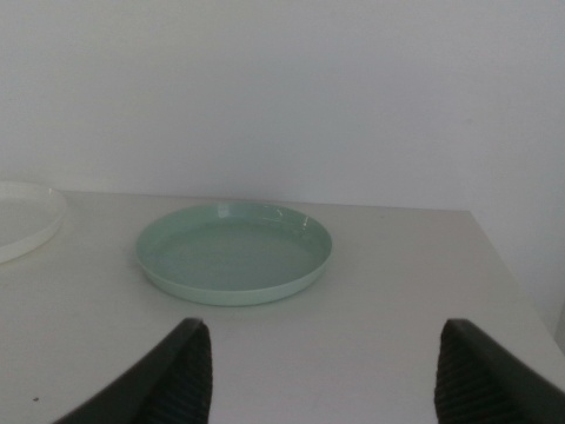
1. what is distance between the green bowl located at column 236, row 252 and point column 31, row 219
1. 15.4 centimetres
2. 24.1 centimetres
2
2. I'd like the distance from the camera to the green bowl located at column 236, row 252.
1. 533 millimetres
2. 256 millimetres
1
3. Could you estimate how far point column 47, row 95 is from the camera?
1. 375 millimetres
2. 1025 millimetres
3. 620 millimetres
3
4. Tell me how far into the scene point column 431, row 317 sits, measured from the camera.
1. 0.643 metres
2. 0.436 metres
2
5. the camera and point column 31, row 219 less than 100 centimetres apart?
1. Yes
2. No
1
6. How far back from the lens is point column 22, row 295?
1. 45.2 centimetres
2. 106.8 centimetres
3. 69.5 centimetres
1
